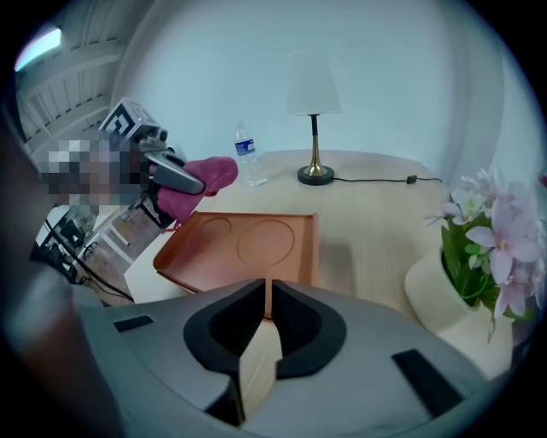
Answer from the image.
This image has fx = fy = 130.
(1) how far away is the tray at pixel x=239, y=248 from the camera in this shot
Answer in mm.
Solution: 177
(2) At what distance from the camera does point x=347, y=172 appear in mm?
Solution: 440
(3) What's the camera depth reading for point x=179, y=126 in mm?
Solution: 972
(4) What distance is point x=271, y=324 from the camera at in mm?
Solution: 152
